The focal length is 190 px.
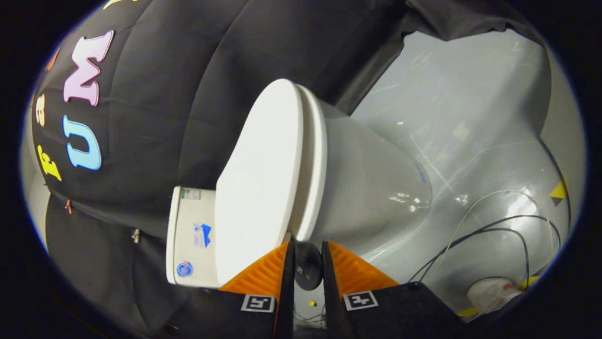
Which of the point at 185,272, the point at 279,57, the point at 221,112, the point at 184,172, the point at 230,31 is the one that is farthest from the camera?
the point at 184,172

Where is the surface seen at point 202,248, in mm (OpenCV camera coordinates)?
(-261, 239, 425)

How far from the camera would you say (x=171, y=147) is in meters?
0.659

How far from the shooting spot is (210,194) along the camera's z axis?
568 millimetres

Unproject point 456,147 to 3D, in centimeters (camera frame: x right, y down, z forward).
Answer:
(40.2, -6.3, 38.2)

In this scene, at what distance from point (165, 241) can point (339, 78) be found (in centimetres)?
147.7

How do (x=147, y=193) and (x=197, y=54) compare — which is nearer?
(x=197, y=54)

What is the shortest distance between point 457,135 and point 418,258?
1.266ft

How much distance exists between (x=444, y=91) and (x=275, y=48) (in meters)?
0.549

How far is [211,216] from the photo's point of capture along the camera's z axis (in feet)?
1.684

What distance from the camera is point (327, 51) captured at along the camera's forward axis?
54.8 cm

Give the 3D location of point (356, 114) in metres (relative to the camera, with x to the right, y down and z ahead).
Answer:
(0.216, -0.242, 0.702)

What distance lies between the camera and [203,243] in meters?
0.440

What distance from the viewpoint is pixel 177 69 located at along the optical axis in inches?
17.77

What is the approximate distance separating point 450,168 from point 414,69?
425 mm

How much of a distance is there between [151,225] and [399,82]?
1.561 m

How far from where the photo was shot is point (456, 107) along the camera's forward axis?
0.388m

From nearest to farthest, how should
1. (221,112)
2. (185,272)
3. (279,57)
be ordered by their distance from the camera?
(185,272)
(279,57)
(221,112)

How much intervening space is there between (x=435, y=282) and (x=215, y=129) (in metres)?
0.901

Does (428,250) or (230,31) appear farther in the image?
(230,31)

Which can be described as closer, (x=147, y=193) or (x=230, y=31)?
(x=230, y=31)

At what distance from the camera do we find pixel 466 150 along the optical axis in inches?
14.03

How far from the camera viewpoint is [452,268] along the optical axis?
0.299 metres
